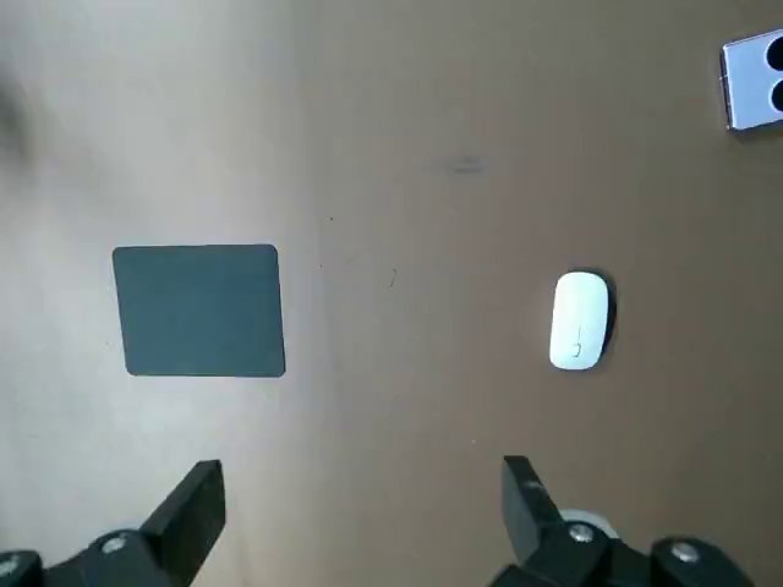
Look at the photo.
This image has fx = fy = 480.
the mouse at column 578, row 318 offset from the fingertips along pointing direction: 36 centimeters
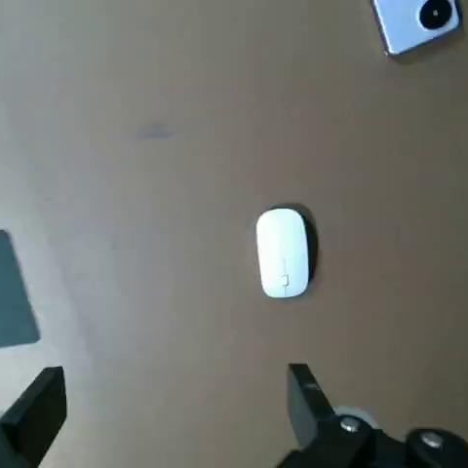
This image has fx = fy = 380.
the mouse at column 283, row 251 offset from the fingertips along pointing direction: 30 centimeters
